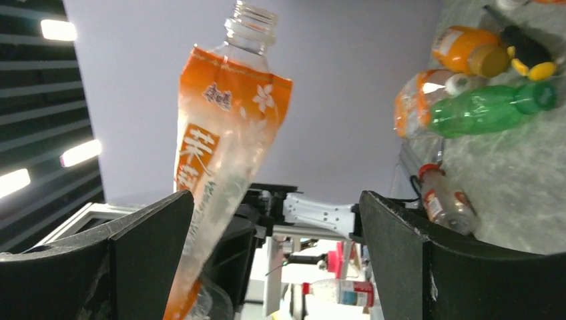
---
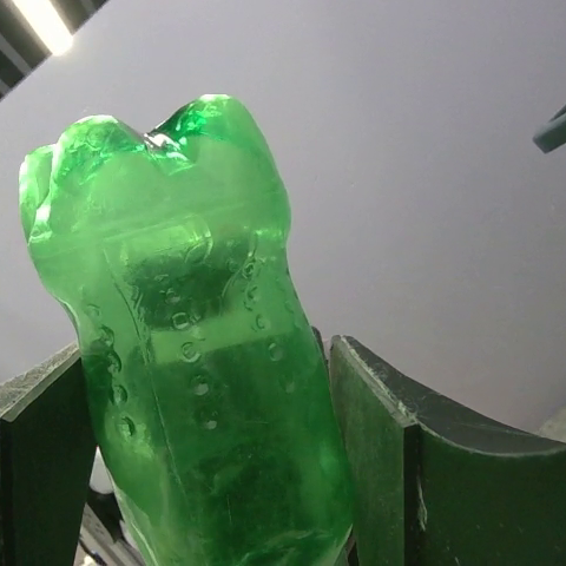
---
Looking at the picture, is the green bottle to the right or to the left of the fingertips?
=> left
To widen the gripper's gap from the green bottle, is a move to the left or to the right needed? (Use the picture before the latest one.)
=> left
